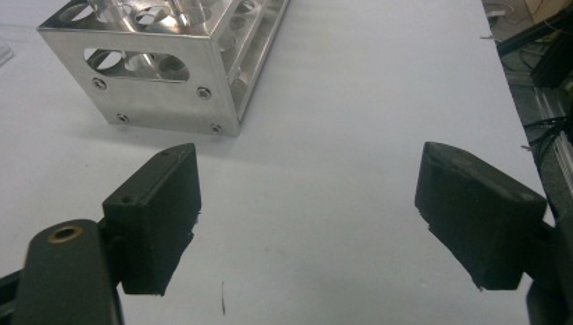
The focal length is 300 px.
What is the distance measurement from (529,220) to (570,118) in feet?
3.992

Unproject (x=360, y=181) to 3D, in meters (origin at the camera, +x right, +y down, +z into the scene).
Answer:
(0.043, 0.011, 0.179)

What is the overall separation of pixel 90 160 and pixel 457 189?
214mm

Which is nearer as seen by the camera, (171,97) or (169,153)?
(169,153)

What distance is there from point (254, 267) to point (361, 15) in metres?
0.254

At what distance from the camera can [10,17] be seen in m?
0.331

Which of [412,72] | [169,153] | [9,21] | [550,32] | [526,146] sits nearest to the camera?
[169,153]

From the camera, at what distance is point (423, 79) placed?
229 mm

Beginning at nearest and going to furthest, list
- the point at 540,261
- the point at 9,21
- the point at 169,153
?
the point at 540,261, the point at 169,153, the point at 9,21

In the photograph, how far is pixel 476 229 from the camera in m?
0.076

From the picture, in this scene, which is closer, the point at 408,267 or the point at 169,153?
the point at 169,153

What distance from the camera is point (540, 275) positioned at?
6.6 centimetres

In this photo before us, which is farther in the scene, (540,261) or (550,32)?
(550,32)

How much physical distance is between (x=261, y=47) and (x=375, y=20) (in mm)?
118

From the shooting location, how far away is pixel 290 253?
155 millimetres

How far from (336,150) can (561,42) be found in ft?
4.361

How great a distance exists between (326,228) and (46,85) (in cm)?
26.3

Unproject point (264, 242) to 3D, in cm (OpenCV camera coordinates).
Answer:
(-1.2, 4.2, 15.9)

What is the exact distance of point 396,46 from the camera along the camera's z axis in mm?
257

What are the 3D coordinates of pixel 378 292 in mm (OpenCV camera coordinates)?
(43, 61, 141)

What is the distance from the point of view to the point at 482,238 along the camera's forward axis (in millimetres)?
74

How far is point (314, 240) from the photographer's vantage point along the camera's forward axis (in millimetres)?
158

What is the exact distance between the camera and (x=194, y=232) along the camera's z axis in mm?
165
